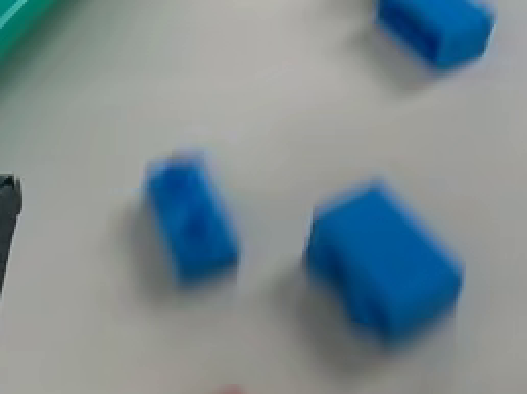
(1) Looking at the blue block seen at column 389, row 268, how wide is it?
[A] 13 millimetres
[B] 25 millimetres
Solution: [B] 25 millimetres
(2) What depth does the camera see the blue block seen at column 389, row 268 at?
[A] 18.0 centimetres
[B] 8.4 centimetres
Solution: [A] 18.0 centimetres
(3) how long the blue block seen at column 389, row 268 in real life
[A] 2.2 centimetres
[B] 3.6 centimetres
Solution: [B] 3.6 centimetres
